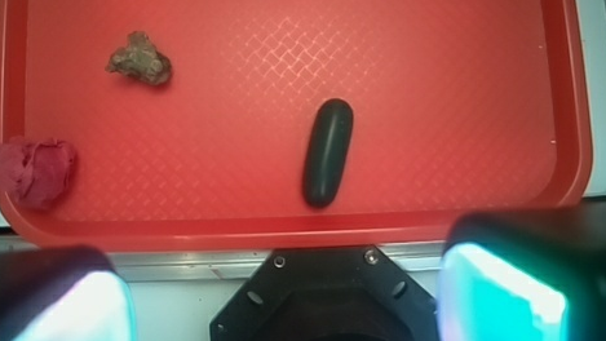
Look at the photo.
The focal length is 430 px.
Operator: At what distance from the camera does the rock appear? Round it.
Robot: approx. 27 cm
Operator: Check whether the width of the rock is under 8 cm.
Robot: yes
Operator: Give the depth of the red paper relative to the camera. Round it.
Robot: approx. 25 cm
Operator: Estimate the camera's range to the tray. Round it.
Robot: approx. 30 cm
